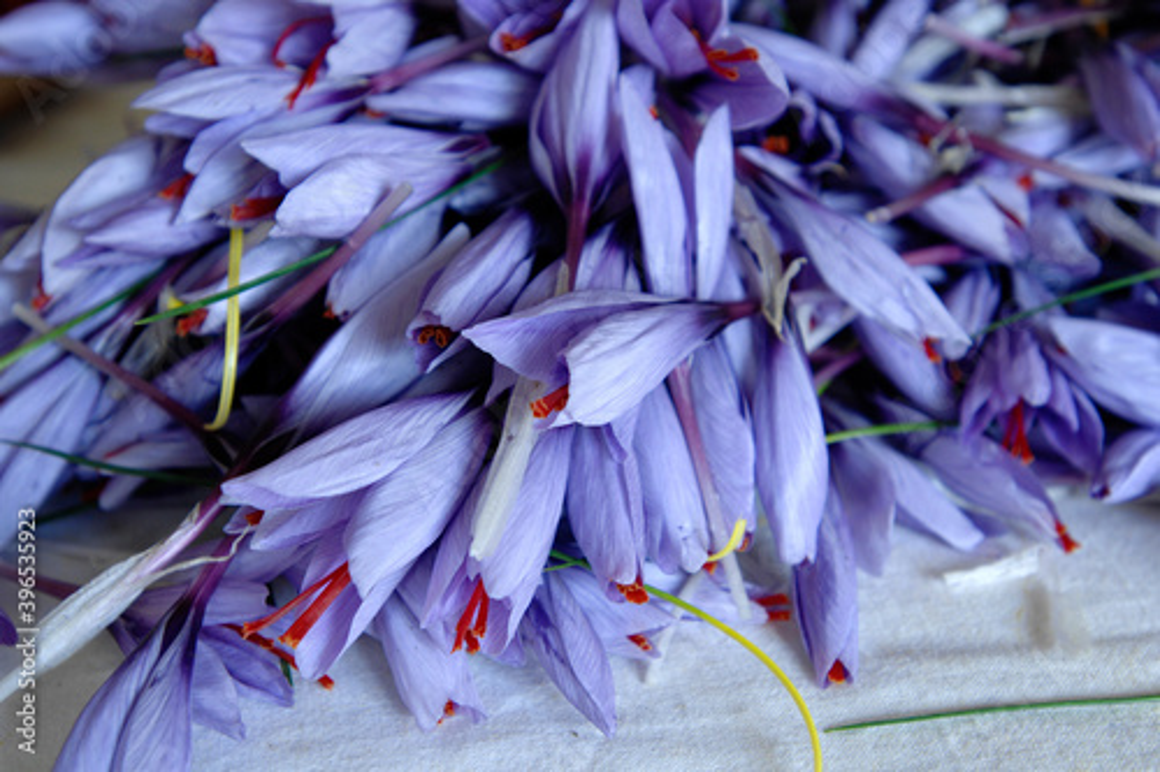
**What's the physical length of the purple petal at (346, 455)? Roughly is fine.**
0.04 m

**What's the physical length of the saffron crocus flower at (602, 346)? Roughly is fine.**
0.04 m

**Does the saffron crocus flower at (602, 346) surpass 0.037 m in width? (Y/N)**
N

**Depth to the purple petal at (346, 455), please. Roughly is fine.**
0.23 m

